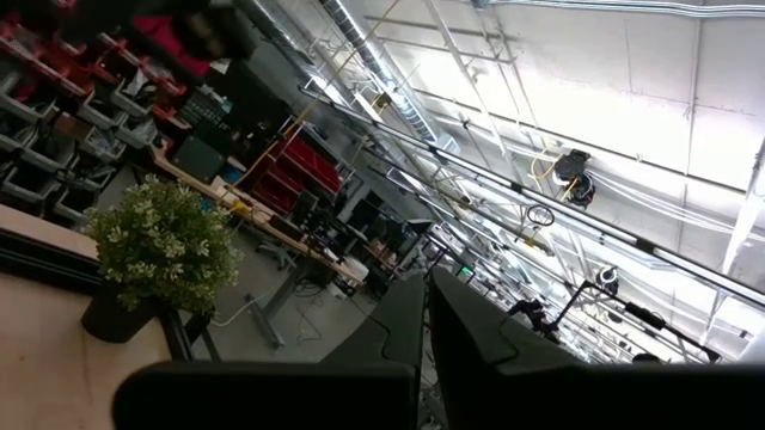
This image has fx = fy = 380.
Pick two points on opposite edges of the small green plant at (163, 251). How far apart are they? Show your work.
Real size: about 15.3 cm
Opposite edges: (163, 182), (163, 299)
Apparent size = 299 - 182 = 117 px
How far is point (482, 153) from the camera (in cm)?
506.1
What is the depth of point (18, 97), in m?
1.576
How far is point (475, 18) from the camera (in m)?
3.137
